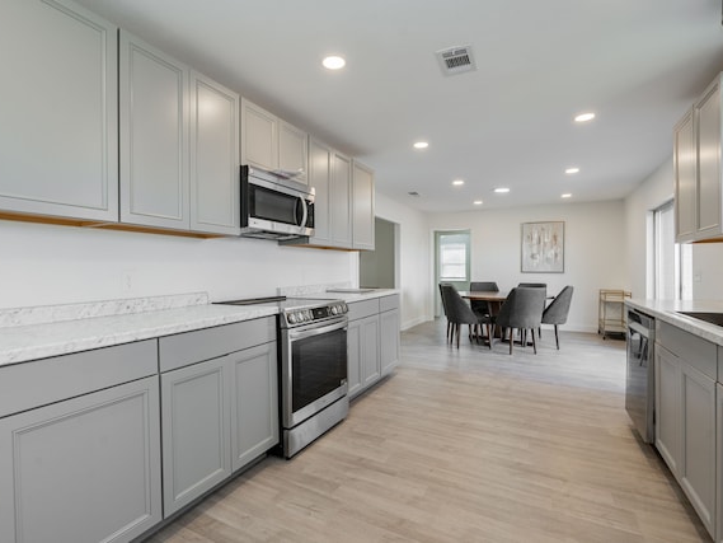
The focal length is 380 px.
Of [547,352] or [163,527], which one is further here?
[547,352]

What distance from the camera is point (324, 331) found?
2.67 meters

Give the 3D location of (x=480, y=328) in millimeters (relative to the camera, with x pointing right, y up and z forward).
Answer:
(1977, -952, 6378)

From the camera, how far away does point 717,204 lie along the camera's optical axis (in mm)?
2138

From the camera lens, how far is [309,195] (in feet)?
10.0

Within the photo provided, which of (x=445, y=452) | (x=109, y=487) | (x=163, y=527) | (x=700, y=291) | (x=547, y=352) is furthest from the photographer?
(x=547, y=352)

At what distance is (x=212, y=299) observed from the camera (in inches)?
104

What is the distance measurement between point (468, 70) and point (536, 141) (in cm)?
170

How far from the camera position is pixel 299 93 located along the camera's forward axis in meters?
2.65

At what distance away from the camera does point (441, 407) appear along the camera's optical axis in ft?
10.6

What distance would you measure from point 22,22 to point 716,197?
3394mm

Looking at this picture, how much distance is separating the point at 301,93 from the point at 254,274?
142cm

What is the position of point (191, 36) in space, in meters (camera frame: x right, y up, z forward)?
(-0.92, 1.26, 1.99)

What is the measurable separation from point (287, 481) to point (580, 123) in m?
3.52

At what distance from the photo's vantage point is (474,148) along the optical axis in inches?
154

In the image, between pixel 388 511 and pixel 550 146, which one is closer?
pixel 388 511

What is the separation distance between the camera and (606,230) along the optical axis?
6.95 meters

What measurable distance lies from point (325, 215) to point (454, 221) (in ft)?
17.5

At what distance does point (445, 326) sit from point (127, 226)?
648 cm

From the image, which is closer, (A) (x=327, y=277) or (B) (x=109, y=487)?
(B) (x=109, y=487)

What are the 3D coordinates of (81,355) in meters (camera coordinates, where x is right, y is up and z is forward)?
(-1.00, -0.30, 1.30)

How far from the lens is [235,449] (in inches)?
78.6

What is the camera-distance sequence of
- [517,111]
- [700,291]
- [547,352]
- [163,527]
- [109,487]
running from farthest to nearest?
1. [547,352]
2. [700,291]
3. [517,111]
4. [163,527]
5. [109,487]
